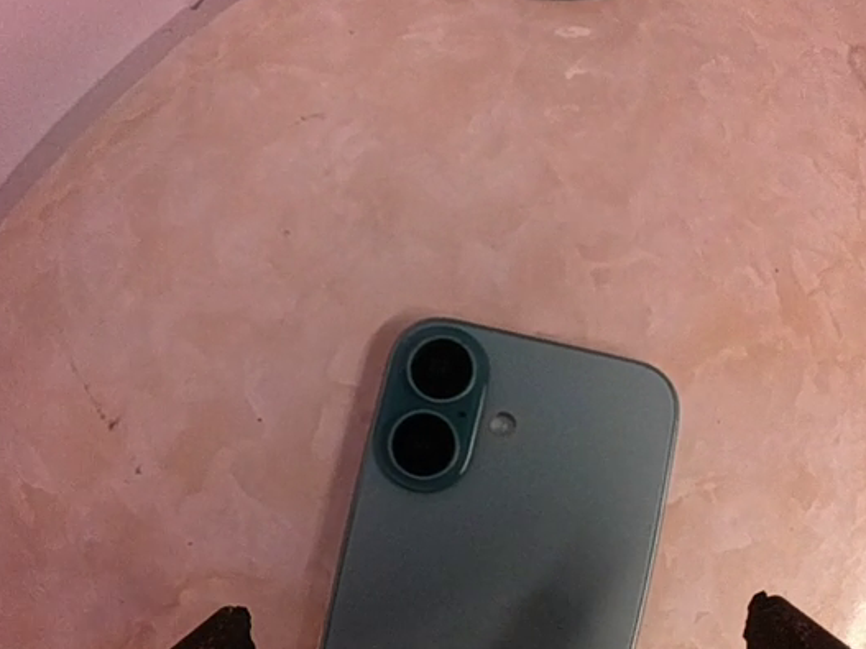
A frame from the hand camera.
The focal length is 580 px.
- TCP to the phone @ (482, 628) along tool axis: 2 cm
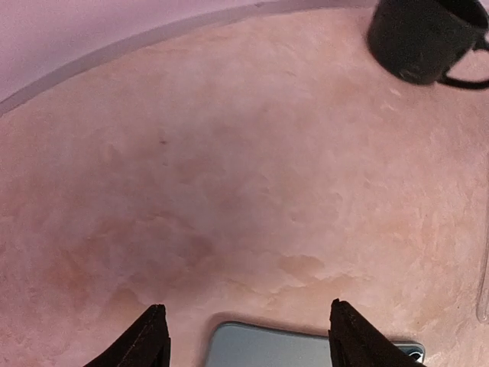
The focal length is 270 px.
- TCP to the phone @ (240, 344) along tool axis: 2 cm
